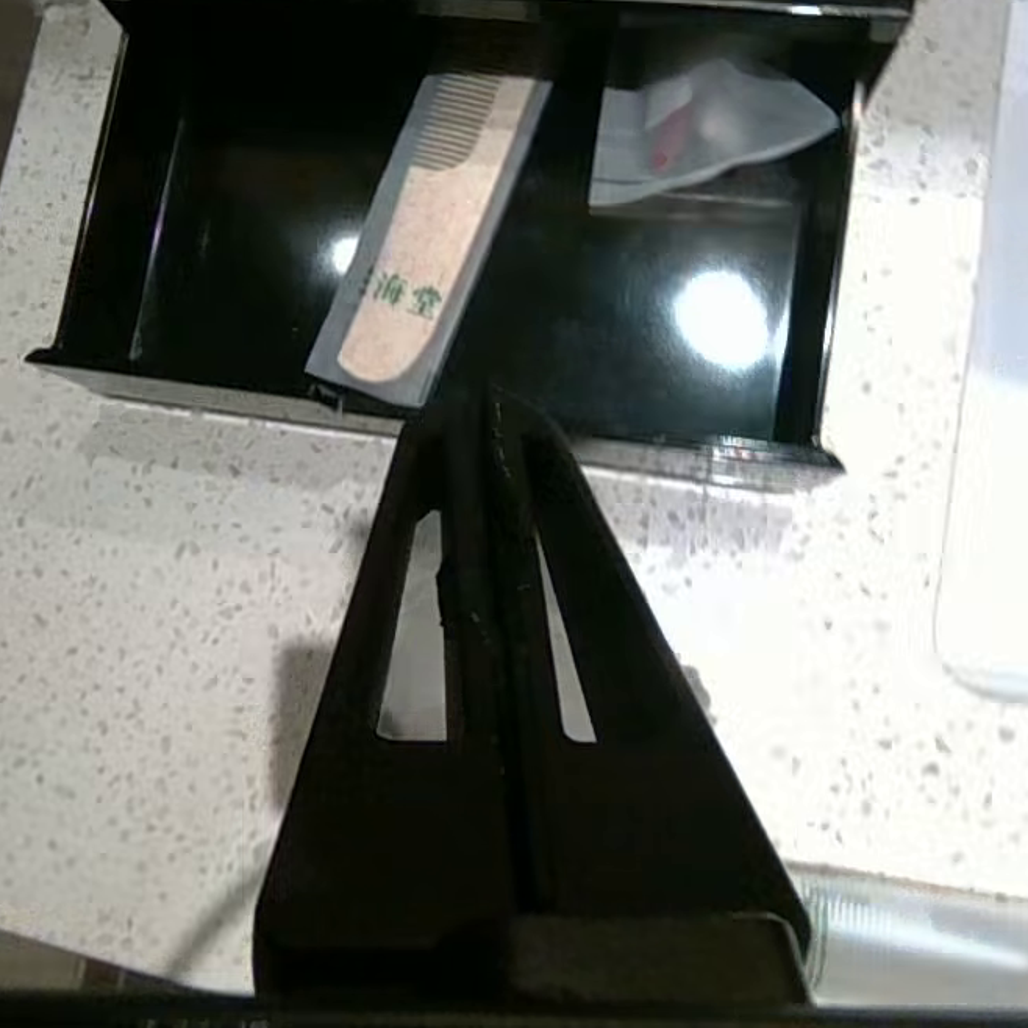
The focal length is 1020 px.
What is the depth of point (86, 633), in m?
0.324
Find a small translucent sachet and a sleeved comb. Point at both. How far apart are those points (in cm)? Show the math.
Small translucent sachet: at (700, 122), depth: about 28.1 cm
Sleeved comb: at (430, 239), depth: about 30.4 cm
Offset across the image: about 7.9 cm
Depth offset = 30.4 - 28.1 = 2.3 cm
Total distance = sqrt(offset across the image^2 + depth offset^2) = sqrt(7.9^2 + 2.3^2) = 8.2 cm
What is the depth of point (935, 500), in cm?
28.2
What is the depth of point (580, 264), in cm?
30.5
